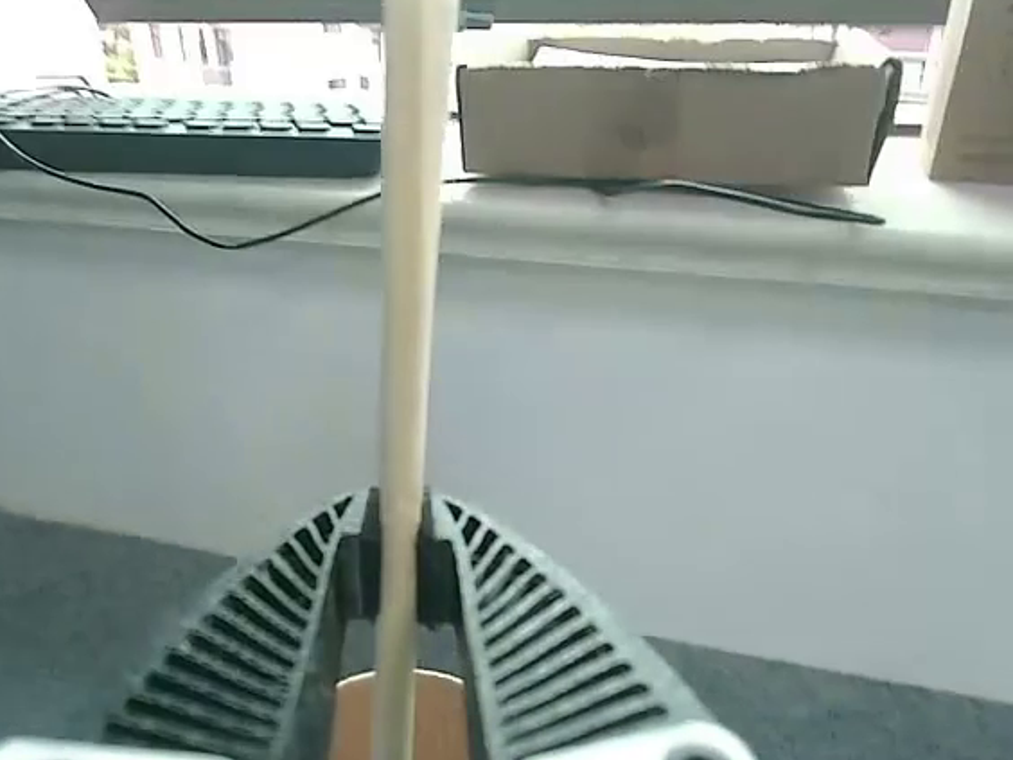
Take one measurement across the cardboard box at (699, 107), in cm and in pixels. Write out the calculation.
Actual size ≈ 17.9 cm
Edges: (460, 107), (893, 107)
Apparent size = 893 − 460 = 433 px
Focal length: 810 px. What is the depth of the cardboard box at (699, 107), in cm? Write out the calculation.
Distance = focal length × actual size ÷ apparent size = 810 × 17.9 ÷ 433 = 33.5 cm
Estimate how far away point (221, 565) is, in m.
0.554
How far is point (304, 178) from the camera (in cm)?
41.6
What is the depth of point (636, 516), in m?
0.454
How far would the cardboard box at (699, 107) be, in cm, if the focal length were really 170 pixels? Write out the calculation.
Distance = focal length × actual size ÷ apparent size = 170 × 17.9 ÷ 433 = 7.0 cm
